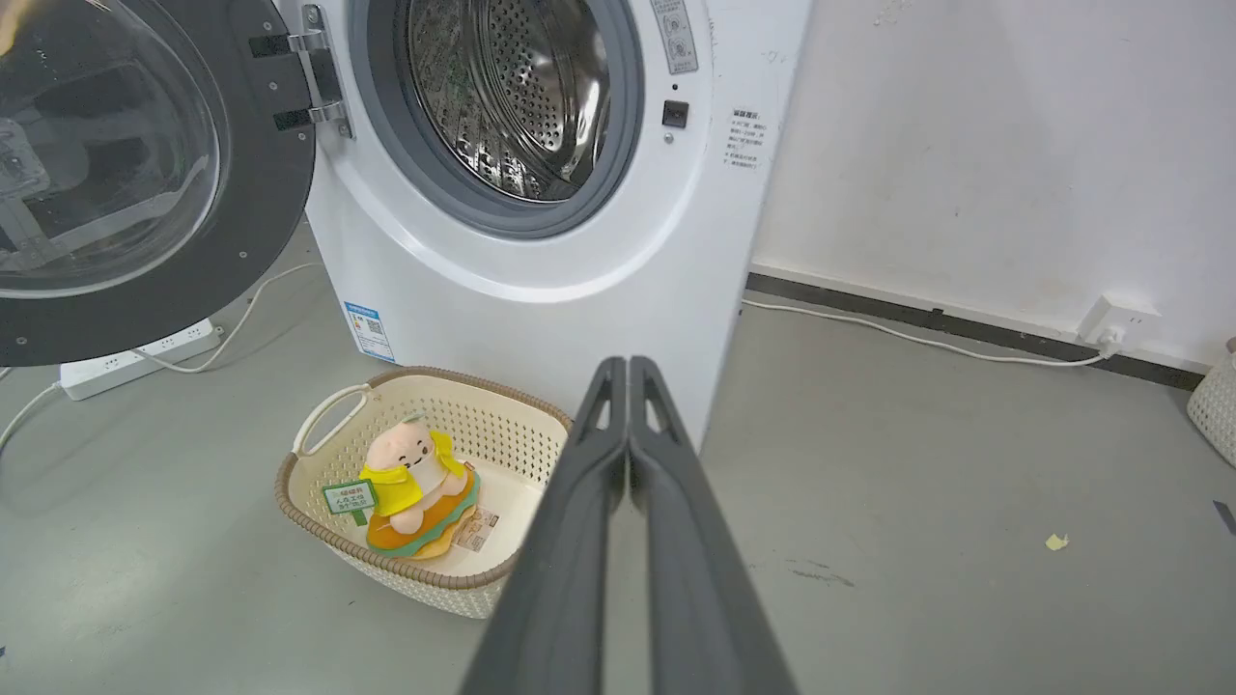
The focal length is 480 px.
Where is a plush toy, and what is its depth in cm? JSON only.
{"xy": [427, 486], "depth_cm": 54.4}
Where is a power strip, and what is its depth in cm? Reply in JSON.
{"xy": [97, 375], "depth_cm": 76.8}
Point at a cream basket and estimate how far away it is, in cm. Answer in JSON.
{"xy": [504, 426], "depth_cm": 64.1}
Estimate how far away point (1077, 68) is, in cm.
68.2
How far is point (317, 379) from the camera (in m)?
0.83
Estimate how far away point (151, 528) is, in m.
0.60
